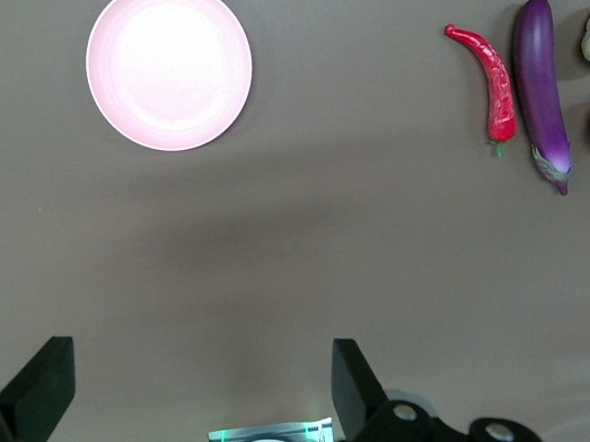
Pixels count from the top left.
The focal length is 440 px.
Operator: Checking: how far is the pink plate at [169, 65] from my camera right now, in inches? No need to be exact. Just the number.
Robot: 21
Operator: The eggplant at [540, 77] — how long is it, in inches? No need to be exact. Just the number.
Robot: 9
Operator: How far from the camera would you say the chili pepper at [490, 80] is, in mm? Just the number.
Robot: 535
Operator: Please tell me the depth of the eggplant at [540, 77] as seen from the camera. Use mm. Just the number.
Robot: 517
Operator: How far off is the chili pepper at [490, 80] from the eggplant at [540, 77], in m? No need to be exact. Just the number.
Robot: 0.05
